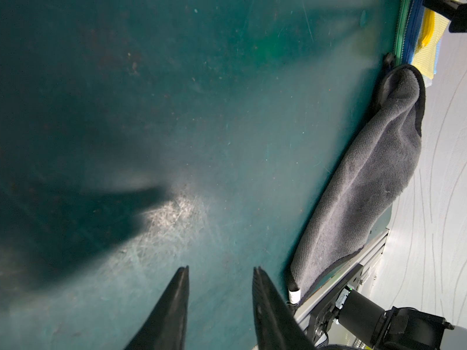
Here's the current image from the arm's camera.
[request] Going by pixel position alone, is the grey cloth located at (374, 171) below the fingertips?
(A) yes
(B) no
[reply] (B) no
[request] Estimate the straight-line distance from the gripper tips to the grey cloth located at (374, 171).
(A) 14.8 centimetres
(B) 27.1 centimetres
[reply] (B) 27.1 centimetres
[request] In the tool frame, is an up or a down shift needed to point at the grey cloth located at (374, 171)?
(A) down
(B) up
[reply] (A) down
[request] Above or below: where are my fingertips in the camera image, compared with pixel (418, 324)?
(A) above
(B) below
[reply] (A) above
